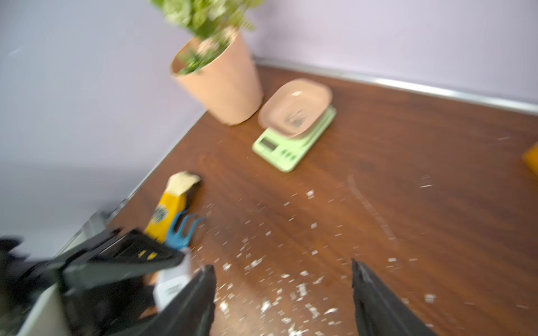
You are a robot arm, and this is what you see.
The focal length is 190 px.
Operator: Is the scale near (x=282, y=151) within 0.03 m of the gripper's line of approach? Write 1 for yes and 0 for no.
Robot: 0
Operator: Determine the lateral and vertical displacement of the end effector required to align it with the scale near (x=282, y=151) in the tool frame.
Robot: right: 0.008 m; down: 0.073 m
